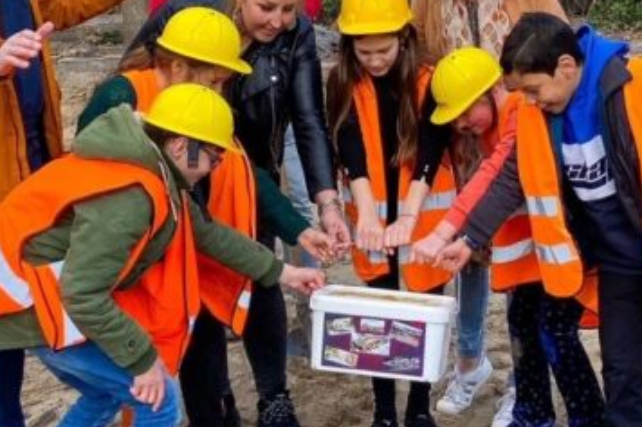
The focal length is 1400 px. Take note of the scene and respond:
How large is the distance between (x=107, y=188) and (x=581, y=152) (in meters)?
1.36

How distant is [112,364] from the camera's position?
378cm

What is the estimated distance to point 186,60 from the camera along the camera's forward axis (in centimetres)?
400

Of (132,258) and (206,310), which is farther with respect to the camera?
(206,310)

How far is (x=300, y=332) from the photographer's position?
590 centimetres

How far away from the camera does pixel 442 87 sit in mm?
4212

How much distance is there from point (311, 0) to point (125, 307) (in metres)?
1.44

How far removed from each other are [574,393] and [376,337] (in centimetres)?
73

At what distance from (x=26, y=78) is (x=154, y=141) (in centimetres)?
70

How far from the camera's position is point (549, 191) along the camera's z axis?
13.4ft

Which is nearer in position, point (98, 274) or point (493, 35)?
point (98, 274)

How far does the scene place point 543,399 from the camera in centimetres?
458

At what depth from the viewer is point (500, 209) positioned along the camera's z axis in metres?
4.23

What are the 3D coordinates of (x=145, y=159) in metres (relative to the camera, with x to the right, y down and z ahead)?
(-0.44, -0.14, 3.56)

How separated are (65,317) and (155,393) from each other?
1.02 feet

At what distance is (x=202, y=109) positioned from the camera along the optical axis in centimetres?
366

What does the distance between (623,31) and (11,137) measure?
1010cm

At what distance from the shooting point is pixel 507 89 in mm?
4060

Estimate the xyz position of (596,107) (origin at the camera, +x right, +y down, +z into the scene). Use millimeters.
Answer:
(783, -303, 3947)

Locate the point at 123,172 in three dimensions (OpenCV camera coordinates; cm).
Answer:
(-50, -10, 356)
